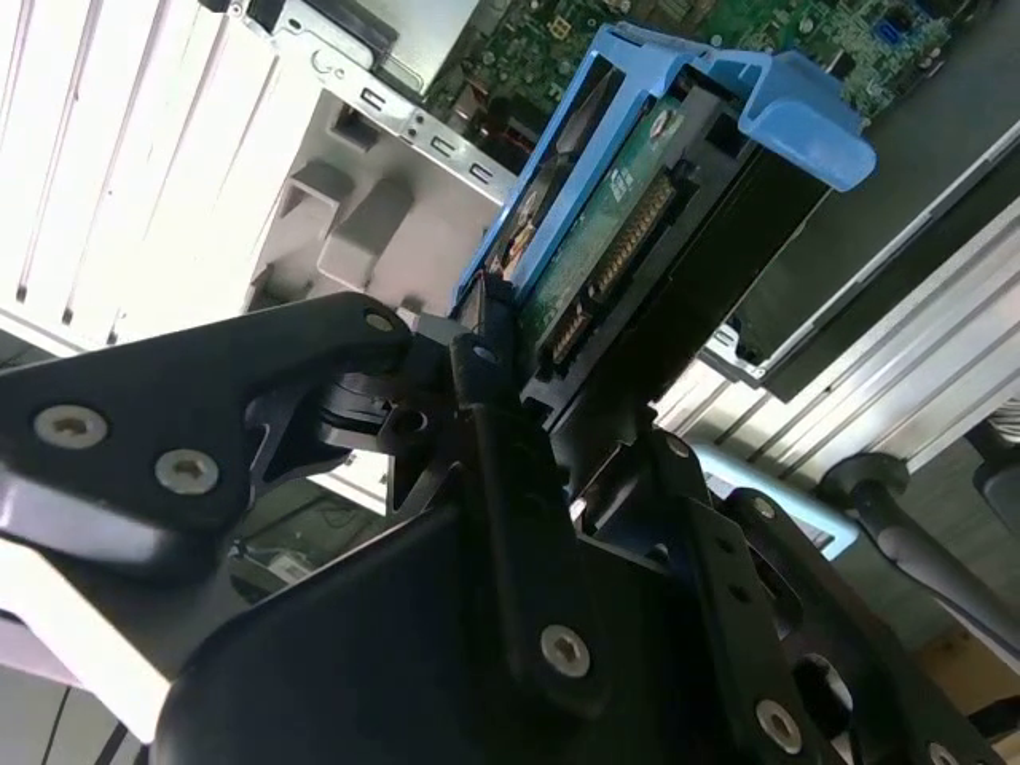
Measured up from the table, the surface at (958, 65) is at 5.1 centimeters.
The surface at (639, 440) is 38.3 centimeters above the table.
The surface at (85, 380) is 42.7 centimeters above the table.
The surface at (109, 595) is 44.6 centimeters above the table.
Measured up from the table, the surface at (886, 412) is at 0.0 centimeters.
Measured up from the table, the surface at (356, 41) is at 17.0 centimeters.
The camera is 48.6 centimeters above the table.
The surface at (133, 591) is 44.5 centimeters above the table.
